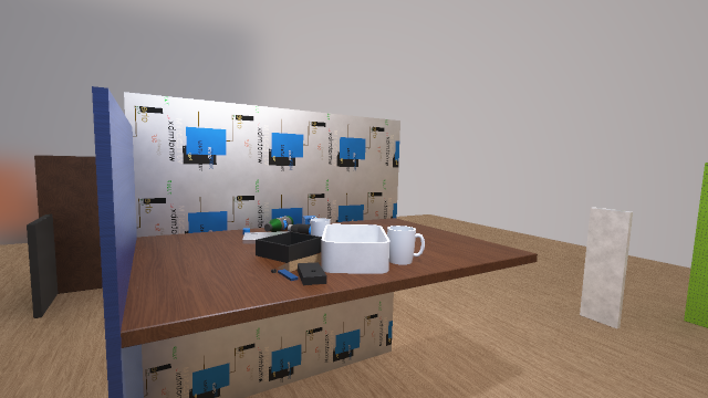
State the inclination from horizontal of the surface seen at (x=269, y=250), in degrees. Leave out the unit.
90
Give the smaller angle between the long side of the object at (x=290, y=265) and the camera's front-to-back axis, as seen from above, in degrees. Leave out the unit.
38
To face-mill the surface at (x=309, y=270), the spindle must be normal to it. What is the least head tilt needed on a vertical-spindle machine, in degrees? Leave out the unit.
0
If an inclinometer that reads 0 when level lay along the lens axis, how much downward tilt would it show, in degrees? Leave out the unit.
6
